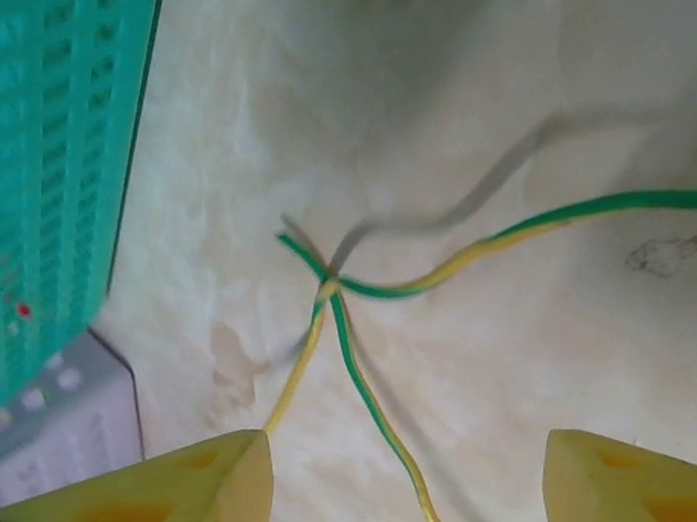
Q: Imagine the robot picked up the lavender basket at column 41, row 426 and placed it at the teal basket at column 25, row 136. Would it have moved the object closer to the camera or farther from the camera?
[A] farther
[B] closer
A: B
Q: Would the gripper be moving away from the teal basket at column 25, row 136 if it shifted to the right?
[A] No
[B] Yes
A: B
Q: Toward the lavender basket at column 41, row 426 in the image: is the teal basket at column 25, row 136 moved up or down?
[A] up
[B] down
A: B
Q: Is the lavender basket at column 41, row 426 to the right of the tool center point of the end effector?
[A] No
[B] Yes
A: A
